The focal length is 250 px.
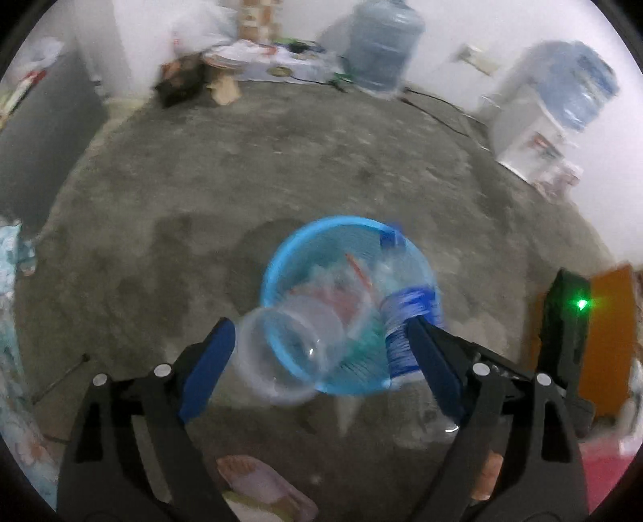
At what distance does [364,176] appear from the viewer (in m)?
0.655

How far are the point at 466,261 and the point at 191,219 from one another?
74.6 cm

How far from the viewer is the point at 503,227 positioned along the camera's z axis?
2.332 feet

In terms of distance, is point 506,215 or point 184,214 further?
point 506,215

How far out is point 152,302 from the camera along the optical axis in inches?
18.15

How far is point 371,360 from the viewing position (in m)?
0.327

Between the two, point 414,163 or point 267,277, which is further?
point 414,163

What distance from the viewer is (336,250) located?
400mm

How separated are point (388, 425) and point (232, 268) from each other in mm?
512

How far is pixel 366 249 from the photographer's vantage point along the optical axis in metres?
0.401

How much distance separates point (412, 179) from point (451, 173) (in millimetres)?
188

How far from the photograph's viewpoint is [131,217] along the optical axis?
0.507 m

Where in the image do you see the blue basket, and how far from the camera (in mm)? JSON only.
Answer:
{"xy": [277, 261], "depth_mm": 325}

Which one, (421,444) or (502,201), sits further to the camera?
(502,201)

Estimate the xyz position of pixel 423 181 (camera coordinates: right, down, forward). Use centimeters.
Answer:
(30.7, -22.8, 69.1)

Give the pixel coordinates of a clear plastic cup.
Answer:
(289, 353)

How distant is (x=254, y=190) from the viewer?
58.6 centimetres

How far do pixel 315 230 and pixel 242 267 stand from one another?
24.9 cm

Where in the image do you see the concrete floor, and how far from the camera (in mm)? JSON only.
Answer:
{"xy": [241, 181], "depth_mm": 588}

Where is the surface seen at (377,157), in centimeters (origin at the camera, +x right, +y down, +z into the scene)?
(16.4, -29.6, 68.8)
